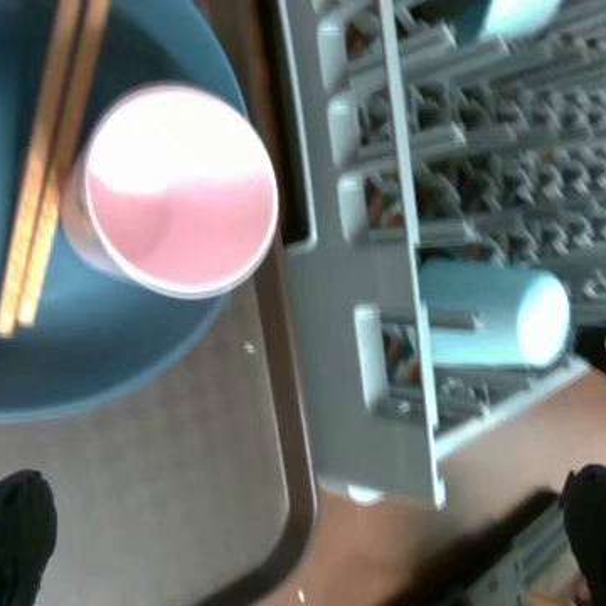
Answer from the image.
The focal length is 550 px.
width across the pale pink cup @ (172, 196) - 7.6 cm
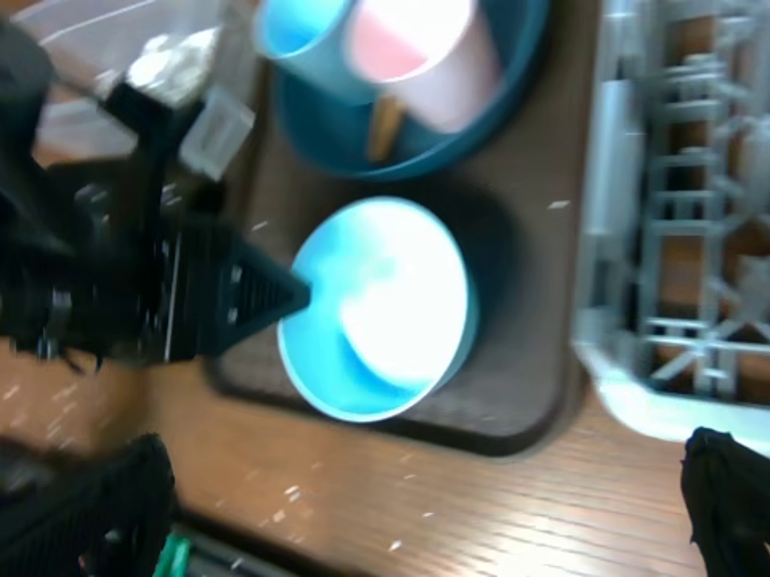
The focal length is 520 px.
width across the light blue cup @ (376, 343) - 12.3 cm
